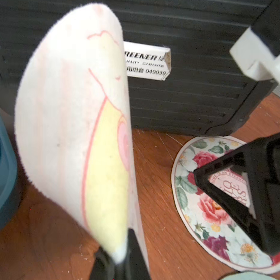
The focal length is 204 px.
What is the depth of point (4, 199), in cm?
19.2
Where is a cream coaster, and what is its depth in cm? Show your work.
Location: (67, 121)
Edges: (61, 18), (85, 229)
Size in the image = √((85 − 61)² + (229 − 18)²) = 212 px
Real size ≈ 7.0 cm
Distance from the camera = focal length × real size ÷ size in the image = 204 × 7.0 ÷ 212 = 6.7 cm
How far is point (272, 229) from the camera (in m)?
0.135
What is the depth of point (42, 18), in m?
0.190
